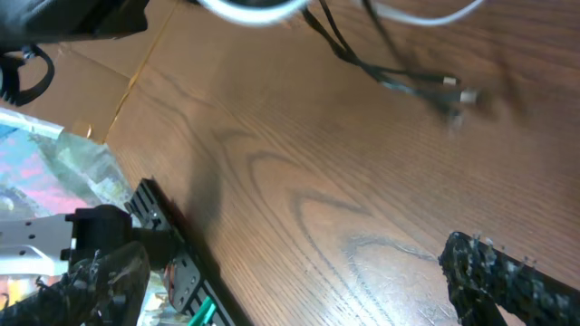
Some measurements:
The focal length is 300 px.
- From where the camera stands, is the surface at (240,215) or the surface at (181,52) closer? Tell me briefly.
- That would be the surface at (240,215).
- Looking at this photo, would you say the surface at (350,71) is nearer to the camera than the surface at (469,307)? Write 1 for yes and 0 for no.
- 0
- How far back from the lens is the surface at (414,305)? (in meters) Tell me briefly.
- 0.267 m, roughly.
